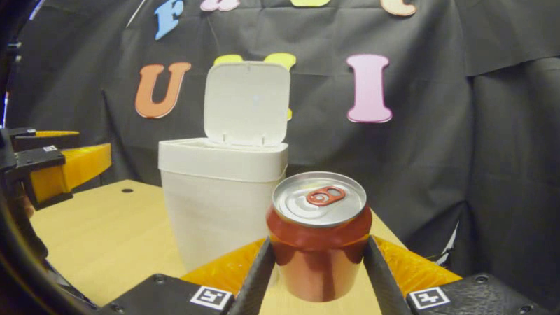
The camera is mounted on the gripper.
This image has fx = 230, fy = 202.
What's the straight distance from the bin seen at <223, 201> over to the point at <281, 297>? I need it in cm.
23.0

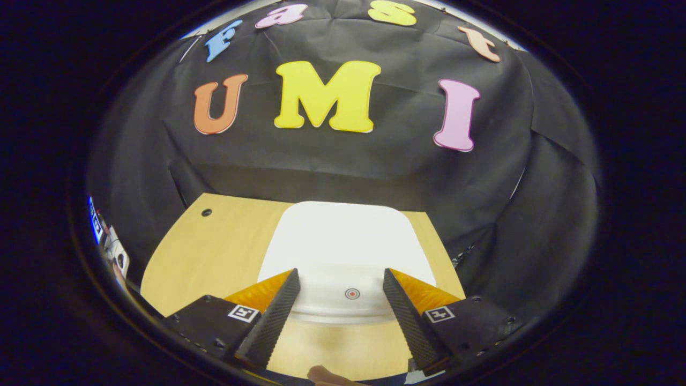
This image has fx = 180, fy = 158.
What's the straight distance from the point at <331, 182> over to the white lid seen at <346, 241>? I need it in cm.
46.6

